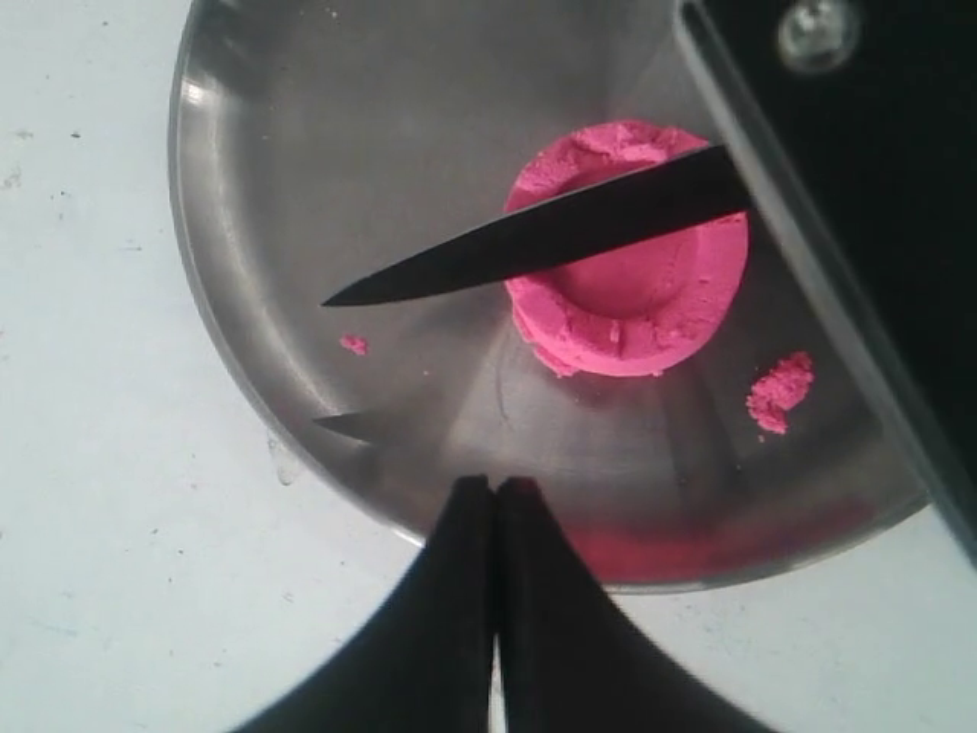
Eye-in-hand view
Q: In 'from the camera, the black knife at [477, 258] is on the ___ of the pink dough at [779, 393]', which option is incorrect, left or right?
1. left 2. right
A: 2.
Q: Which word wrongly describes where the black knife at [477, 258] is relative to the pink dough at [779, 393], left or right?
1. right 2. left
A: 1.
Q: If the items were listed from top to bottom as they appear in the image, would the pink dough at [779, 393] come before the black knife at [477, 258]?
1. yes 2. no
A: 2.
